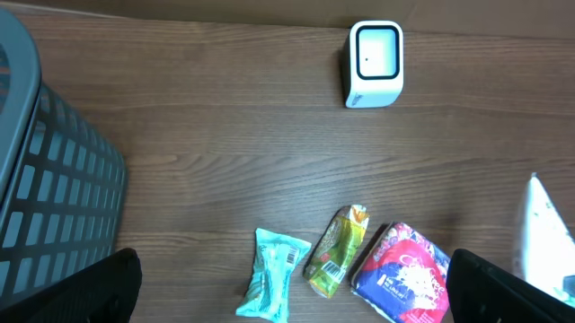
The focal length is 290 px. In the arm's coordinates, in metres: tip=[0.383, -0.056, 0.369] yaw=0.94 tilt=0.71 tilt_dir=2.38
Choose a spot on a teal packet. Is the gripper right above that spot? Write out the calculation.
Teal packet: at (282, 250)
Spot straight below the gripper: (261, 241)
Gap right in the picture ≈ 0.032 m
Gap up in the picture ≈ -0.013 m
Picture right, in the arm's axes = (cos(yaw), sin(yaw)) = (cos(0.94), sin(0.94)) = (0.590, 0.808)
Picture up, in the arm's axes = (-sin(yaw), cos(yaw)) = (-0.808, 0.590)
Move = gap right × picture right + gap up × picture up = 0.032 × (0.590, 0.808) + (-0.013) × (-0.808, 0.590) = (0.029, 0.018) m
Goal = tip + move = (0.383, -0.056) + (0.029, 0.018) = (0.412, -0.038) m
Distance to move = √(0.029² + 0.018²) = 0.034 m
Lined up (within 0.02 m)? 0.034 ≥ 0.02, so no
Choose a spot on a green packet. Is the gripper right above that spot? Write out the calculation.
Green packet: at (340, 242)
Spot straight below the gripper: (261, 241)
Gap right in the picture ≈ 0.114 m
Gap up in the picture ≈ 0.000 m
Picture right, in the arm's axes = (cos(yaw), sin(yaw)) = (cos(0.94), sin(0.94)) = (0.590, 0.808)
Picture up, in the arm's axes = (-sin(yaw), cos(yaw)) = (-0.808, 0.590)
Move = gap right × picture right + gap up × picture up = 0.114 × (0.590, 0.808) + 0.000 × (-0.808, 0.590) = (0.067, 0.092) m
Goal = tip + move = (0.383, -0.056) + (0.067, 0.092) = (0.450, 0.036) m
Distance to move = √(0.067² + 0.092²) = 0.114 m
Lined up (within 0.02 m)? 0.114 ≥ 0.02, so no
